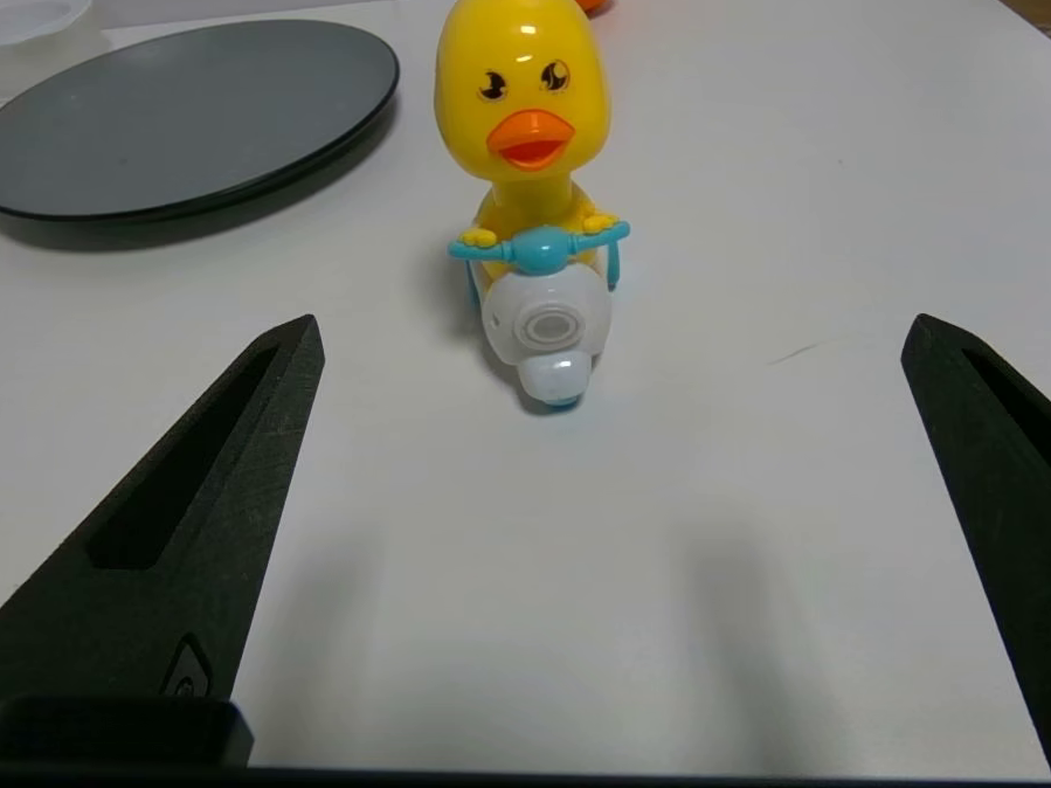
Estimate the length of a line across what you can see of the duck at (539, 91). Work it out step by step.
Physical size ≈ 4.6 cm
Edges: (435, 105), (605, 83)
Size in the image = sqrt((605 - 435)^2 + (105 - 83)^2) = 171 px
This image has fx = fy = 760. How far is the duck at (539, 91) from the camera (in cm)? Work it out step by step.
Depth = focal length * physical size / size in the image = 760 * 4.6 / 171 = 20.4 cm
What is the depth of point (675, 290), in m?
0.29
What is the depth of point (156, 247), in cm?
34.4
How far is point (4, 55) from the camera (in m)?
0.49
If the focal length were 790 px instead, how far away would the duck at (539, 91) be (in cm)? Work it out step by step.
Depth = focal length * physical size / size in the image = 790 * 4.6 / 171 = 21.3 cm
